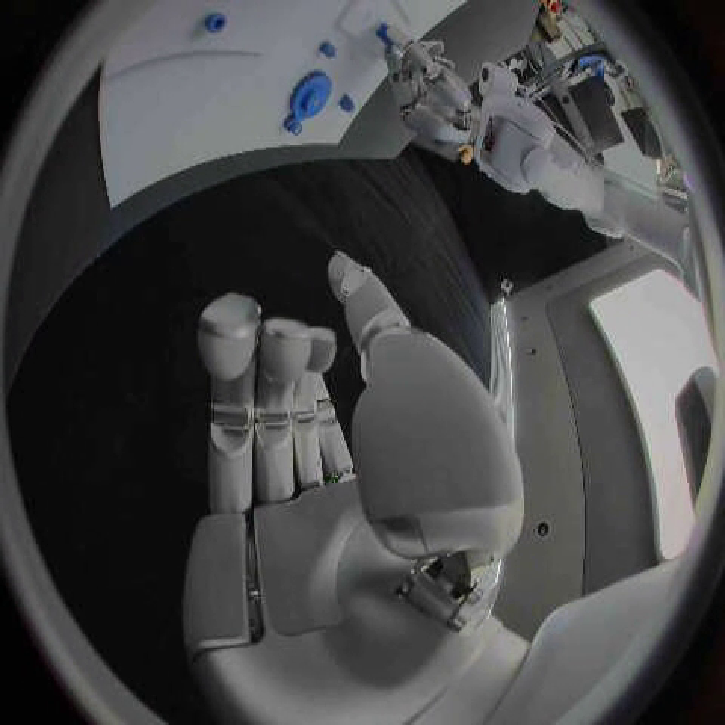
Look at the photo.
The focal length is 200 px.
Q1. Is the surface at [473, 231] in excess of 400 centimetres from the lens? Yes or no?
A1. no

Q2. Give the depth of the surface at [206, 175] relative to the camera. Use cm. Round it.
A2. Around 17 centimetres.

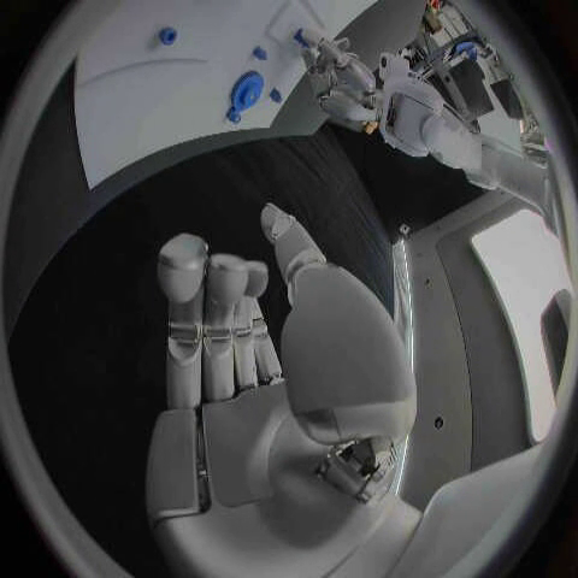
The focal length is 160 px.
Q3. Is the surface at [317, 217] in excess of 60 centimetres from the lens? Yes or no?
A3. yes

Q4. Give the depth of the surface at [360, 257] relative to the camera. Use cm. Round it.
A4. Around 148 centimetres.

